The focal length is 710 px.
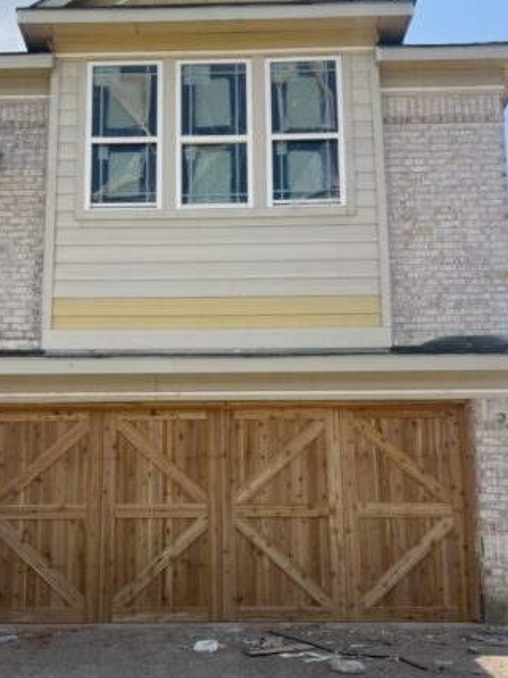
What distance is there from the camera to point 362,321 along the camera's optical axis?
8.41m

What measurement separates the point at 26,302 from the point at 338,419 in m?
3.99

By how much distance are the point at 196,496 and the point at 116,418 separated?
131 cm

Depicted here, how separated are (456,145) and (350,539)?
16.2 feet

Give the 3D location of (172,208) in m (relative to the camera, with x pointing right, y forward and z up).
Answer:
(-0.99, 8.56, 1.56)

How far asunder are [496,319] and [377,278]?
1.47m

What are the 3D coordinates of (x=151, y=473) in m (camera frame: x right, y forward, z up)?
(-1.20, 8.11, -1.58)

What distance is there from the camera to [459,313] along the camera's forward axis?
8.53 m

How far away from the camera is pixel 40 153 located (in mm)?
8744

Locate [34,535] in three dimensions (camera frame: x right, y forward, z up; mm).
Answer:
(-2549, 7933, -2284)

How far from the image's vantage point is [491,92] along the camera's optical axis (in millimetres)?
9082

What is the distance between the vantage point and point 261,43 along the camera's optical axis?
353 inches

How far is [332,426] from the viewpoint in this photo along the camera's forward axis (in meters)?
8.33

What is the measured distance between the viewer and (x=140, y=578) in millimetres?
7868

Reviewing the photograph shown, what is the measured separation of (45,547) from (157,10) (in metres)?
6.55

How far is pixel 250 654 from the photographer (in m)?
6.57

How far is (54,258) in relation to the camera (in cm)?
841

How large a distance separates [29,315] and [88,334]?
0.77 meters
